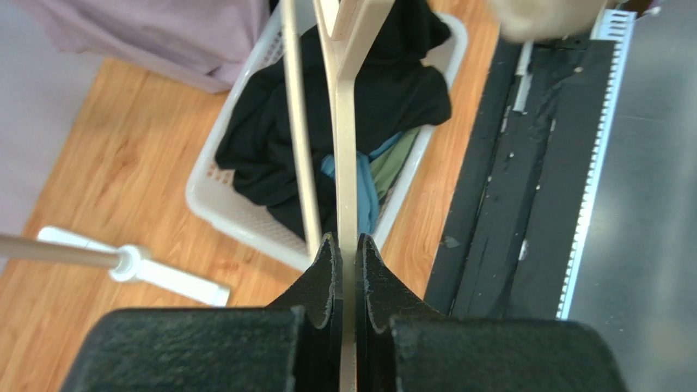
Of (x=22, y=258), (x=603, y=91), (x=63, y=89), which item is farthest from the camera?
(x=63, y=89)

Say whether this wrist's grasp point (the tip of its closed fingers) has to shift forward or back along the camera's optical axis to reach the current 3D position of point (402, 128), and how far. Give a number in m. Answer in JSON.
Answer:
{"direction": "forward", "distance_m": 0.244}

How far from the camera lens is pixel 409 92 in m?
0.38

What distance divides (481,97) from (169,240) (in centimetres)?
52.9

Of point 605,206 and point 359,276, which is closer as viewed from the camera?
point 359,276

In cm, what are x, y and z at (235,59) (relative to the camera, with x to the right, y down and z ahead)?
(-18.0, -21.4, 53.7)

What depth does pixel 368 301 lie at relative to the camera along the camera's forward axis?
0.260ft

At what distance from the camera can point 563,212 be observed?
1.457ft

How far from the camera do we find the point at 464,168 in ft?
1.63

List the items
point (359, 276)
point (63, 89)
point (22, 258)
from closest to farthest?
point (359, 276) → point (22, 258) → point (63, 89)

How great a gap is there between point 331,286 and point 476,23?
564 millimetres

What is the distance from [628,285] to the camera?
1.358ft

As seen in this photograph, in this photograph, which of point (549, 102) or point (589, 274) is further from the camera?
point (549, 102)

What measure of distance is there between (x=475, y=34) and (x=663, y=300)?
1.395ft

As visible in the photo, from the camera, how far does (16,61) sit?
56.2 centimetres

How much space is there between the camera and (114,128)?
0.64 m

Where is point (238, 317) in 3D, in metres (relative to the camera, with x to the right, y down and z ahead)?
(-0.011, 0.011, 0.033)

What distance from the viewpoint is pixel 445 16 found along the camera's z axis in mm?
429

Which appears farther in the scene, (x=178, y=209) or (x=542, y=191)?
(x=178, y=209)

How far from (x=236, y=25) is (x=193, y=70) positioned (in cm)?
9.9

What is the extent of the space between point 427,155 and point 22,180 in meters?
0.70

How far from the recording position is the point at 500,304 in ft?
1.44

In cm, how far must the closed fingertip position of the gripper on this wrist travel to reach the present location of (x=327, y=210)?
25.7

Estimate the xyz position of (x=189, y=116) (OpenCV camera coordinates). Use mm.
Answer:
(-284, -144, 609)

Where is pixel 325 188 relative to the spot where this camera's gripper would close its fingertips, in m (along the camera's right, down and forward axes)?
(-0.031, -0.031, 0.255)

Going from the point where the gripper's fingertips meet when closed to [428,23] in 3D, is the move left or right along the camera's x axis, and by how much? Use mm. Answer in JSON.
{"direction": "right", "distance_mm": 84}

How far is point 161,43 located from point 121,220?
0.30 metres
